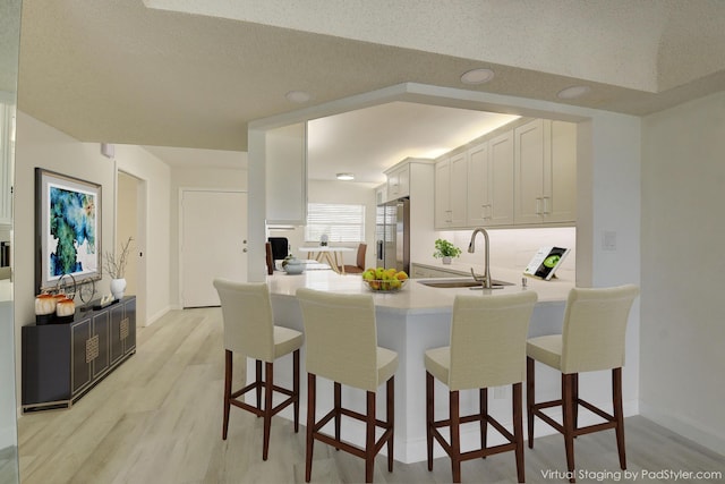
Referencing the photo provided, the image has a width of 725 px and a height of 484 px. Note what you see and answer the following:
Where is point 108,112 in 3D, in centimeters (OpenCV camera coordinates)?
(-179, -91, 247)

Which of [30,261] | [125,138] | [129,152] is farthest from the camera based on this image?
[129,152]

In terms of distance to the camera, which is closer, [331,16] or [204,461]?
[331,16]

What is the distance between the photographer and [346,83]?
6.30ft

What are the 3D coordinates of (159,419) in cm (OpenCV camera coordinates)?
(-142, 124, 244)

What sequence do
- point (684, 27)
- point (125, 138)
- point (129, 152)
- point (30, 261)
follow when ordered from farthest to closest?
1. point (129, 152)
2. point (125, 138)
3. point (30, 261)
4. point (684, 27)

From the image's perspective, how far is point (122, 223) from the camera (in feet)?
16.5

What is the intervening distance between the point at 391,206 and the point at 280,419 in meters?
3.57

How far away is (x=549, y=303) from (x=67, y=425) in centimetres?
323

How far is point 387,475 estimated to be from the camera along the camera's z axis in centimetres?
185

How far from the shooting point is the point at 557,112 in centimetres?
229

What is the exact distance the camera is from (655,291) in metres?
2.43

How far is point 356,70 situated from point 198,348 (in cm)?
349

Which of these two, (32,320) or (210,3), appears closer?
(210,3)

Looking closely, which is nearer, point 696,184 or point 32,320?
point 696,184

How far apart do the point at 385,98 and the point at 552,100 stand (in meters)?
1.10

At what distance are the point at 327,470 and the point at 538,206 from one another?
2.60 metres

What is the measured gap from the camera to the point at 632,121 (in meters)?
2.46

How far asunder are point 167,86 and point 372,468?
229cm

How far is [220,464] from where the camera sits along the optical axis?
1964mm

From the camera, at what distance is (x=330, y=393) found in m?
2.26

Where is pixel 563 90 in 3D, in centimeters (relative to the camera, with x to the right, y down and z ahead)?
(117, -89, 204)

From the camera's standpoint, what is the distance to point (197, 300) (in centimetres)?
582
